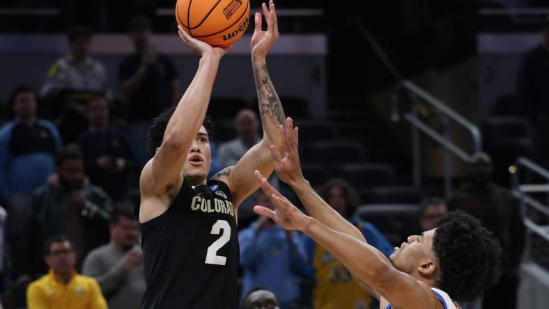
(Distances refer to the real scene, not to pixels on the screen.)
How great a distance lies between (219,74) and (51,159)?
6978 mm

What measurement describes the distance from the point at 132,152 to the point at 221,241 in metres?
8.86

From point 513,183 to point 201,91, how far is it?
11.1m

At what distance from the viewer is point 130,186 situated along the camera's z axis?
1769cm

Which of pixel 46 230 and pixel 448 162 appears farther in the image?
pixel 448 162

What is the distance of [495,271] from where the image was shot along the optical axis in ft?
23.6

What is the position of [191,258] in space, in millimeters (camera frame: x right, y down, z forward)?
(-337, 426, 6872)

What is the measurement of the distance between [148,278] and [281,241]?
21.5 feet

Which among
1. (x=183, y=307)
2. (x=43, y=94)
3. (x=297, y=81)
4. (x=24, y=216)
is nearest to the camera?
(x=183, y=307)

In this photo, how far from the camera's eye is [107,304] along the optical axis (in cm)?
1270

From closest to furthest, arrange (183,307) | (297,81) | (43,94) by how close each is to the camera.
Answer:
(183,307), (43,94), (297,81)

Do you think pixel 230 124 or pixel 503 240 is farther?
pixel 230 124

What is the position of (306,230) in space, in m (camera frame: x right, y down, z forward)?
(0.12, 0.29, 6.35)

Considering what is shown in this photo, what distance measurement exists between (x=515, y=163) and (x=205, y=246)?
11.4 m

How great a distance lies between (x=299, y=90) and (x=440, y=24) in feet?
6.81

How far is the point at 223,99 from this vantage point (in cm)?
2015

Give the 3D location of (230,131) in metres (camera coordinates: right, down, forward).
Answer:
(-0.48, -0.25, 18.42)

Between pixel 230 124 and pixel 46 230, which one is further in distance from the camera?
pixel 230 124

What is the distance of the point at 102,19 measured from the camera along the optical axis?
21.6 meters

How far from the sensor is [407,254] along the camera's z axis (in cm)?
718

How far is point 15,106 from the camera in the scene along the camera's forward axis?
589 inches

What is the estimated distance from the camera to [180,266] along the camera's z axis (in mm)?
6838

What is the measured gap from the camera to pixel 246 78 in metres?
22.1
